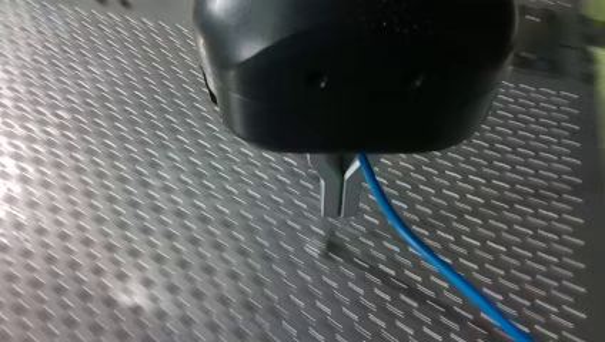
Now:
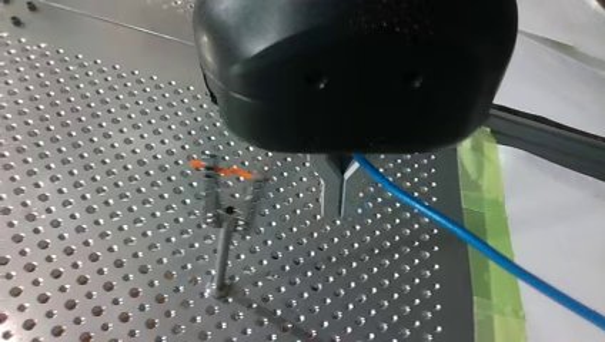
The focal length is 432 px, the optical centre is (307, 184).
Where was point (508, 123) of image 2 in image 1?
out of view
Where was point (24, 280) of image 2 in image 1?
[145, 242]
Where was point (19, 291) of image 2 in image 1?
[140, 252]
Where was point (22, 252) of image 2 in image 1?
[140, 216]
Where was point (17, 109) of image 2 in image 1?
[124, 81]
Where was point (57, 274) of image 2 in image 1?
[173, 235]
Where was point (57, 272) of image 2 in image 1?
[173, 234]
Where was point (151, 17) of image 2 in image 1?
out of view
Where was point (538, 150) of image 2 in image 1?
out of view
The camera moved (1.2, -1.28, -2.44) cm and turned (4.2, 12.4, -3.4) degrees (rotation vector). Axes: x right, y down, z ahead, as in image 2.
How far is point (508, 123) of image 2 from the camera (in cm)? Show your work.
In image 1: out of view, so can't triangulate
Depth by eye ≈ 56.8 cm
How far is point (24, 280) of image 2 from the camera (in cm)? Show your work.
In image 1: (145, 242)
Lens distortion: small
With the camera's turn undone = (145, 242) rotated by (-4.2, -12.4, 3.4) degrees = (19, 269)
Parallax in y = 269 - 280 = -11 px
Pixels from centre = 269 - 184 = 85 px
Depth = (focal length * move down - pixels from centre * move ahead) / parallax = (432 * (-1.28) - 85 * (-2.44)) / (-11) = (-552.96 - (-207.4)) / (-11) = -345.56 / (-11) = 31.4 cm
